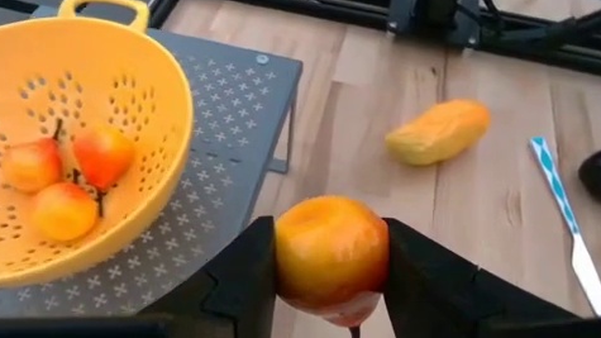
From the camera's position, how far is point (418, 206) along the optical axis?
0.43 m

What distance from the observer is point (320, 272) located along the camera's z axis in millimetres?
84

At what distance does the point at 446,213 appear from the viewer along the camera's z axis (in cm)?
42.7

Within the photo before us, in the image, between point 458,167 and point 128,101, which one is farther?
point 458,167

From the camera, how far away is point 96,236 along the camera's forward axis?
215 mm

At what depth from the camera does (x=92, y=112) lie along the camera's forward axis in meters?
0.25

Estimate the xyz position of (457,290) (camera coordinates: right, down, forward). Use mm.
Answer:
(26, 20, 67)

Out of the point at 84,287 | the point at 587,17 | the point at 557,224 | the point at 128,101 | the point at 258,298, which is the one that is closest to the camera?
the point at 258,298

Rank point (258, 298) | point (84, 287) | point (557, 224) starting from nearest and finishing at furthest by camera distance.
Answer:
point (258, 298), point (84, 287), point (557, 224)

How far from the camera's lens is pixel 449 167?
0.46 m

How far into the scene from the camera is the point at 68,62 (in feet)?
0.78

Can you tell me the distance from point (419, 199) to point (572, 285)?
16.1 centimetres

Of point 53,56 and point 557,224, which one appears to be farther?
point 557,224

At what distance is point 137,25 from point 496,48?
1.636ft

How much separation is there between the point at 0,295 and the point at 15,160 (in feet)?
0.23

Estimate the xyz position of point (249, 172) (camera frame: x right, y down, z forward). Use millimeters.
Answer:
(-32, 2, 259)

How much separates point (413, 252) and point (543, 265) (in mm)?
392

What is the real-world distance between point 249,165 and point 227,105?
0.05 m

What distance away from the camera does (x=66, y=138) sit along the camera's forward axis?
248mm

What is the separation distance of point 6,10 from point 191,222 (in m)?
2.13

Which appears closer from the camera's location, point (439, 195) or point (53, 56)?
point (53, 56)

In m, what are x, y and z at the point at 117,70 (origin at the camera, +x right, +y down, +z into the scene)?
(-0.110, -0.059, 0.241)

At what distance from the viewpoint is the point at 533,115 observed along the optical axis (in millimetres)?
508
